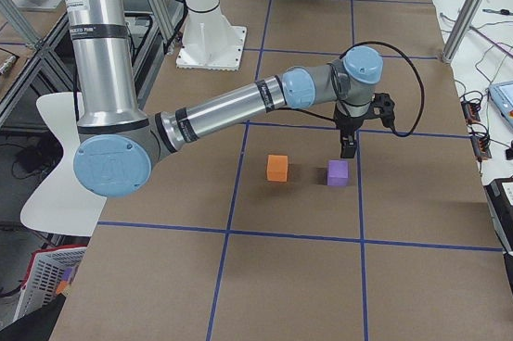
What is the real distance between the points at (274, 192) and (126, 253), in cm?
45.9
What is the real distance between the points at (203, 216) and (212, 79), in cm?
58.1
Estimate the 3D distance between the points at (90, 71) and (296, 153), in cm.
72.7
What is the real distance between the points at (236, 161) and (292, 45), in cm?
61.9
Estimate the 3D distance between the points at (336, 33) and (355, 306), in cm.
111.8
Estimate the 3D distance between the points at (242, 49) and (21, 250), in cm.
148.6
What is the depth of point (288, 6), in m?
1.66
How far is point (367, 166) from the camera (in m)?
1.15
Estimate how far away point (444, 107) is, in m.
1.30
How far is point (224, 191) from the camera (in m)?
1.10
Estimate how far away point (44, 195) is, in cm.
150.6
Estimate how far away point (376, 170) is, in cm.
114.3
